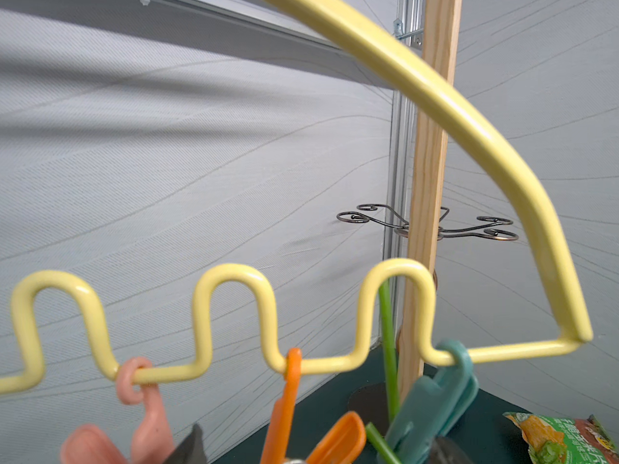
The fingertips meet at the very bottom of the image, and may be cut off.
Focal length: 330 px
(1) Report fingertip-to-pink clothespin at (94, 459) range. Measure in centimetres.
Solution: roughly 6.2 cm
